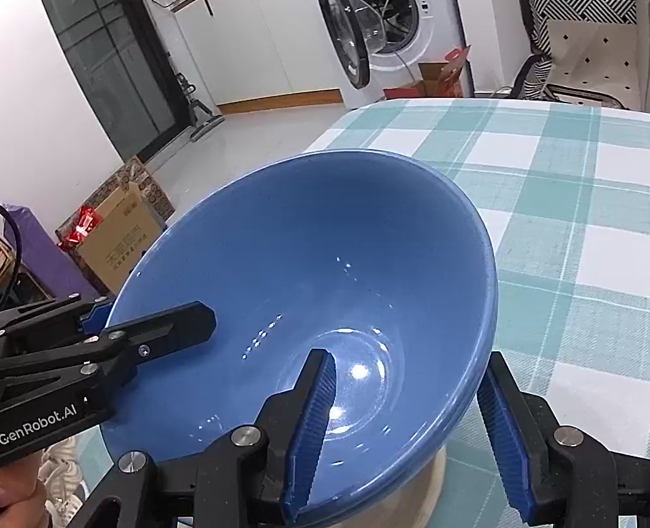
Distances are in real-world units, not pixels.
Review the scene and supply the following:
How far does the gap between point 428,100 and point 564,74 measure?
132.1 centimetres

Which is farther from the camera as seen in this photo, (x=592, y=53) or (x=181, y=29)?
(x=181, y=29)

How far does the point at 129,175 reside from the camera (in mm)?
1542

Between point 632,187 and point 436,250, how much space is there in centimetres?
29.9

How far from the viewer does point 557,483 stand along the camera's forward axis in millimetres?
57

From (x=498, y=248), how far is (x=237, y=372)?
0.770 feet

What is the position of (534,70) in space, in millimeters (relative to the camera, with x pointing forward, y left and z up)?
(1381, -860, 848)

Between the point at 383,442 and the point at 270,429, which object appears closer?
the point at 270,429

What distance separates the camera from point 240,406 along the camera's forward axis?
0.182m

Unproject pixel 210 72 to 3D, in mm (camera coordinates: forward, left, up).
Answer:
(2262, 784, 1204)

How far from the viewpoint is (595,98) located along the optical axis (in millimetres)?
1162

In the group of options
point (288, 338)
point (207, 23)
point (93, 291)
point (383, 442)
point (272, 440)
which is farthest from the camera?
point (207, 23)

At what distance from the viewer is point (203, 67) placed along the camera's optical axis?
2.256 metres

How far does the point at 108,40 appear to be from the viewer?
5.950ft

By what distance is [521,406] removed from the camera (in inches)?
3.16

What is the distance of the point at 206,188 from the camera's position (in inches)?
69.06

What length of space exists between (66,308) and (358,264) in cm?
15.4

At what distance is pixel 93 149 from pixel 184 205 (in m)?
0.510

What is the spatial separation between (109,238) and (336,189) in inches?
52.15

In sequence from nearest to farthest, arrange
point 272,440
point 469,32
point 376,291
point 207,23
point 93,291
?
1. point 272,440
2. point 376,291
3. point 469,32
4. point 93,291
5. point 207,23

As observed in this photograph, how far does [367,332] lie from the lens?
0.179 m

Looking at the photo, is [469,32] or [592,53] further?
[592,53]

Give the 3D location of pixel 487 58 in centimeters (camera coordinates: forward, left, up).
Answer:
(119.5, -54.9, 74.8)
